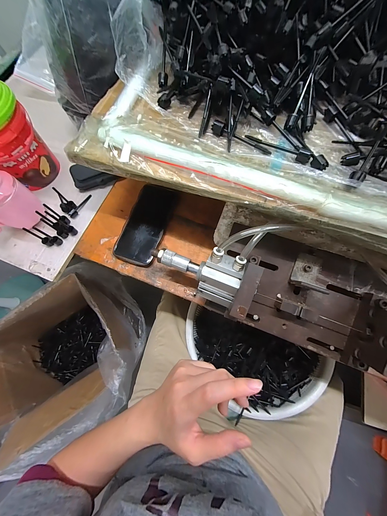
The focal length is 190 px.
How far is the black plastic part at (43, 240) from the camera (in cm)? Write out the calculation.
Edge pixels: (22, 228), (54, 245)
Physical span across the line of sight ≈ 6.6 cm
Span in pixels = √((54 - 22)² + (245 - 228)²) = 36 px
Distance from the camera = focal length · physical span / span in pixels = 190 · 6.6 / 36 = 34.8 cm
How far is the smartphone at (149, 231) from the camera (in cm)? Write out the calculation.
Edge pixels: (161, 187), (128, 263)
Physical span across the line of sight ≈ 16.2 cm
Span in pixels = √((161 - 128)² + (263 - 187)²) = 83 px
Distance from the camera = focal length · physical span / span in pixels = 190 · 16.2 / 83 = 37.1 cm
